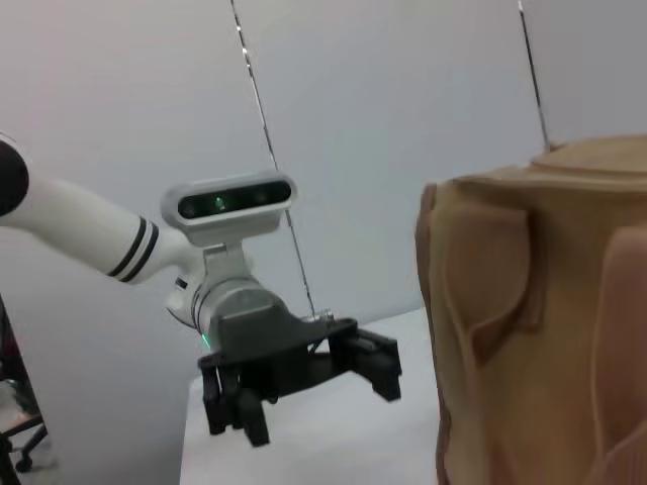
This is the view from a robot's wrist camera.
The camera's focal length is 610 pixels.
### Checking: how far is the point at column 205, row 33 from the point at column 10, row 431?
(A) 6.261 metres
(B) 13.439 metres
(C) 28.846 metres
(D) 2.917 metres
(D) 2.917 metres

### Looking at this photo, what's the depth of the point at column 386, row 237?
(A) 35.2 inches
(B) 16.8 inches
(A) 35.2 inches

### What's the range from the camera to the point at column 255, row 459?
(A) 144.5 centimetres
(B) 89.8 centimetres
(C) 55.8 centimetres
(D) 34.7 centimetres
(C) 55.8 centimetres

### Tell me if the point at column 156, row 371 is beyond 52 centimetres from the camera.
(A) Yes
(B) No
(A) Yes

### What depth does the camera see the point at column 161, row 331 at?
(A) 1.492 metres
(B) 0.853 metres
(B) 0.853 metres

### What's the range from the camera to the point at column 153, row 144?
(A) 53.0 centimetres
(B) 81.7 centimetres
(B) 81.7 centimetres

